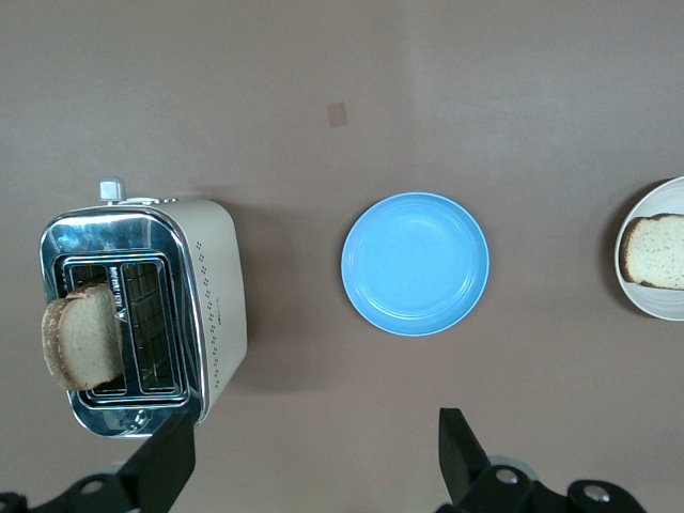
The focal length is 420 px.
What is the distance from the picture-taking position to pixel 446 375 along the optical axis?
2.013 feet

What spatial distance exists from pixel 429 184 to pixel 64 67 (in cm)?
50.9

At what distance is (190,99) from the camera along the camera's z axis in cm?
54.8

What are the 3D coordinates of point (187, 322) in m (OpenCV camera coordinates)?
(-0.160, 0.062, 0.418)

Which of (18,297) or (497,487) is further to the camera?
(18,297)

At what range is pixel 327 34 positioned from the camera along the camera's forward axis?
529 mm

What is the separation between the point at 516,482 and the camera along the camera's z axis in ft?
0.33

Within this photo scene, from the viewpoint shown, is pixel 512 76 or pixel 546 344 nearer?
pixel 512 76

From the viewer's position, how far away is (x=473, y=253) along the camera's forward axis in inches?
22.17

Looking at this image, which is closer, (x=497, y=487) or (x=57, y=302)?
(x=497, y=487)

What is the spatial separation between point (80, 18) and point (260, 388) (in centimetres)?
55.8

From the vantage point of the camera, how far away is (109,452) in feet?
2.14

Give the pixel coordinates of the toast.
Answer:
(83, 336)

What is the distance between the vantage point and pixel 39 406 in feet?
2.10

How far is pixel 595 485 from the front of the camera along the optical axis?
9.7cm

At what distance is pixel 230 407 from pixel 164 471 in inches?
21.49

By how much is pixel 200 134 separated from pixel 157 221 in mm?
211

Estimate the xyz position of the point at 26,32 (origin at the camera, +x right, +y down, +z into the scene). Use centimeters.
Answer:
(-41.5, -29.7, 53.7)
